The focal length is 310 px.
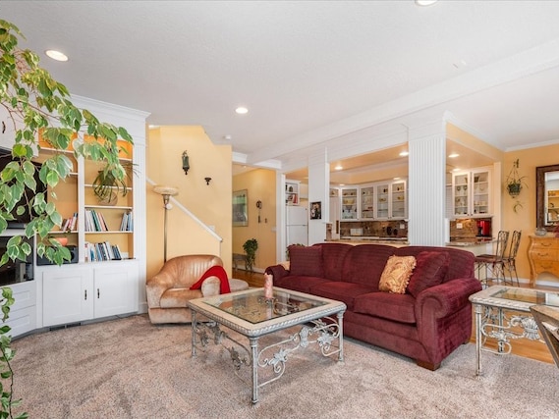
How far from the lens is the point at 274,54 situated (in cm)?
275

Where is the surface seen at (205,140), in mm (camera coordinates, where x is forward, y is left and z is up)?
(5965, 1446, 1342)

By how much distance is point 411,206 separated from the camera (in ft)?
13.7

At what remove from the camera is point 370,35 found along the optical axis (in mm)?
2509

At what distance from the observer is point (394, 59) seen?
286 centimetres

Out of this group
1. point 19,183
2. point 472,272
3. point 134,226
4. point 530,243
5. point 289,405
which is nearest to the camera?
point 19,183

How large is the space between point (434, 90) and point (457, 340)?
2546mm

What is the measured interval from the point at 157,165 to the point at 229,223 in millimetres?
1711

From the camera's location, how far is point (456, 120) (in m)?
4.19

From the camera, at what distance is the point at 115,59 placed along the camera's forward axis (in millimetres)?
2765

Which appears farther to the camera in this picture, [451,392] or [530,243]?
[530,243]

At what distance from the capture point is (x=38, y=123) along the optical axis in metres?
0.83

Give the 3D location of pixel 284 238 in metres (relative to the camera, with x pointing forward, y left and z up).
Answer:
(6.77, -0.10, -0.65)

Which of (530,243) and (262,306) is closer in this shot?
(262,306)

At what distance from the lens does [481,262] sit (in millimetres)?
4806

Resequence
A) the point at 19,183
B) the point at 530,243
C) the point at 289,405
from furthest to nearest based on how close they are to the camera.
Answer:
the point at 530,243 → the point at 289,405 → the point at 19,183

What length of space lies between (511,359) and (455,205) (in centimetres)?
473

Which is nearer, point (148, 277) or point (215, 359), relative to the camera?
point (215, 359)

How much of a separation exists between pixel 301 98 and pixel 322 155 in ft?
6.22

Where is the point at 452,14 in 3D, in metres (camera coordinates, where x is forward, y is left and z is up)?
(2.28, -1.25, 1.42)

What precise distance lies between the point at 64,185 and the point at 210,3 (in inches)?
119

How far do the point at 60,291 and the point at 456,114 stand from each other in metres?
5.27

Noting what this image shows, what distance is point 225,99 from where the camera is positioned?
371cm
